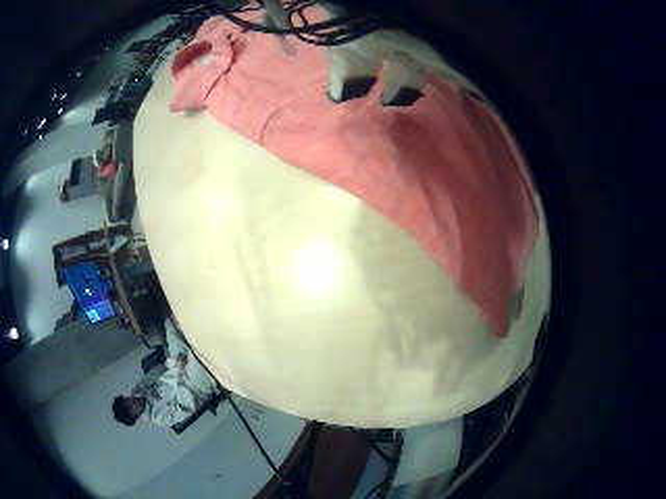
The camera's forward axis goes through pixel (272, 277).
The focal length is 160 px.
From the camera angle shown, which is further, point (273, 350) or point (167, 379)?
point (167, 379)

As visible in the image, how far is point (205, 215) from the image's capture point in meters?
0.137

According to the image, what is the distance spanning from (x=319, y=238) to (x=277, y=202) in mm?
36

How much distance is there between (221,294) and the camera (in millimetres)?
161

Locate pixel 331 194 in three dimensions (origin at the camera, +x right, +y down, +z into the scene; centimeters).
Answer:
(3.3, -4.6, 7.7)

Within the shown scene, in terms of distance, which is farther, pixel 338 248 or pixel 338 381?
pixel 338 381

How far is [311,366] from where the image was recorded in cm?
12.6

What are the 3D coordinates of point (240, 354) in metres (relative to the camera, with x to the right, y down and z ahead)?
(-0.041, 0.100, 0.184)

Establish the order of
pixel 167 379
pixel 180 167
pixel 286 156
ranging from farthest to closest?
pixel 167 379 → pixel 180 167 → pixel 286 156

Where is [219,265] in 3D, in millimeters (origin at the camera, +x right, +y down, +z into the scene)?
(-51, -11, 148)

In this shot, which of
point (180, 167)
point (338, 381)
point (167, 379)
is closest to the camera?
point (338, 381)

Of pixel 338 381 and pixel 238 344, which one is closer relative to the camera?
pixel 338 381

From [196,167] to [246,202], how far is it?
0.260 ft

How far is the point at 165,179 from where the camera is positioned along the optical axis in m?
0.162

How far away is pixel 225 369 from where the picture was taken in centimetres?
23.0

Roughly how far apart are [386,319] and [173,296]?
11.81 inches

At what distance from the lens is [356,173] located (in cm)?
6.3

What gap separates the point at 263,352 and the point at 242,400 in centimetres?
196.0

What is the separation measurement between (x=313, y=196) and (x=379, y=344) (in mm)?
105

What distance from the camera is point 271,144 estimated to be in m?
0.077

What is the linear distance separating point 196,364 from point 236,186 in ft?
3.628

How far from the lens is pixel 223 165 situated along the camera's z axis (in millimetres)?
108

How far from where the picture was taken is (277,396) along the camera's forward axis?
0.176m
